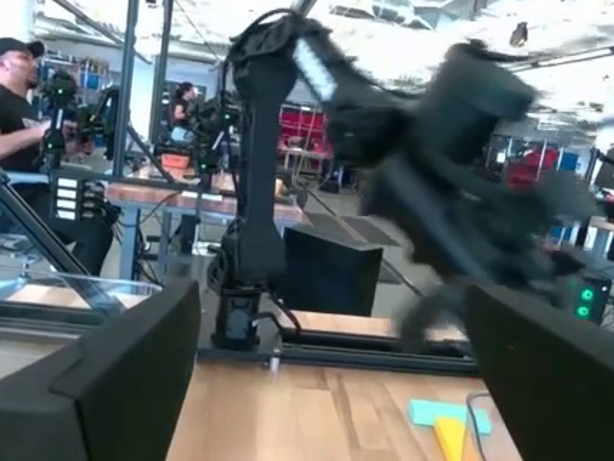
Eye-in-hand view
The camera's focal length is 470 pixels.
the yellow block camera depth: 49.2 cm
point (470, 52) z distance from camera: 32.2 cm
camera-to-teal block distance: 55.2 cm
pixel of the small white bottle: not visible
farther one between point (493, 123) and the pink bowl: no pink bowl in this image
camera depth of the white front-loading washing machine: not in this picture
